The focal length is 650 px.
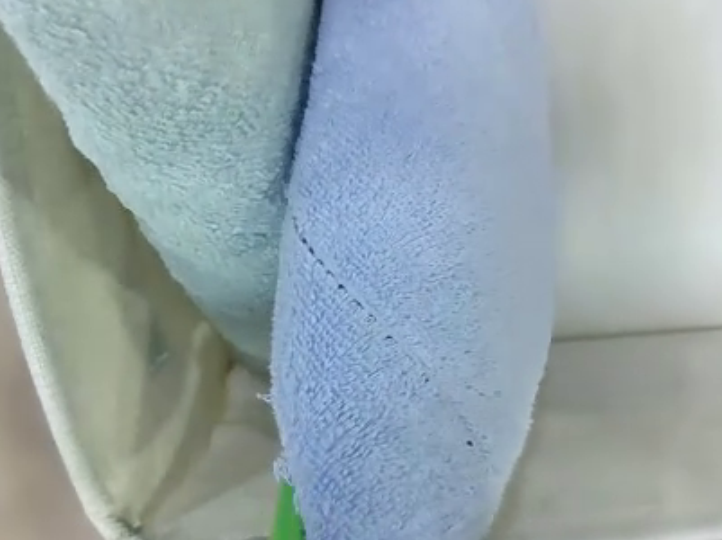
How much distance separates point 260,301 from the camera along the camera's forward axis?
213 millimetres

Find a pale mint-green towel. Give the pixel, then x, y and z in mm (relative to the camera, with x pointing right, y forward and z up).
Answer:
(153,81), at (-42, 127, 39)

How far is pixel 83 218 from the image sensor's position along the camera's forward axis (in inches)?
7.22

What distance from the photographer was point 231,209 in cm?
16.5

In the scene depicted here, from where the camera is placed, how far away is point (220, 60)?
132 mm

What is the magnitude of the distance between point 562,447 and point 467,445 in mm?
134

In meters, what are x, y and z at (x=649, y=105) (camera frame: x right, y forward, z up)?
(0.124, 0.259, 0.073)

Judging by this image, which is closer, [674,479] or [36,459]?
[674,479]

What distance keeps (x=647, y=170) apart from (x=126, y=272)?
8.55 inches

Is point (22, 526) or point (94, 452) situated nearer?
point (94, 452)

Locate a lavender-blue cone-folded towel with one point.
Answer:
[415, 330]

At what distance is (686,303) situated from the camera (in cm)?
28.6

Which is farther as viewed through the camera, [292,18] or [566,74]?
[566,74]

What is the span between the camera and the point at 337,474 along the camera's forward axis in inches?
4.09

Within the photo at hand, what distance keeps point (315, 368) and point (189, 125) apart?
0.063m

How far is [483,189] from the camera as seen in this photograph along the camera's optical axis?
4.90 inches

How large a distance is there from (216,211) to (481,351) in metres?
0.082

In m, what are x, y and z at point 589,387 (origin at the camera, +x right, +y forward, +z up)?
(0.096, 0.261, -0.048)

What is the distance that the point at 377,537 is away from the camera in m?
0.097
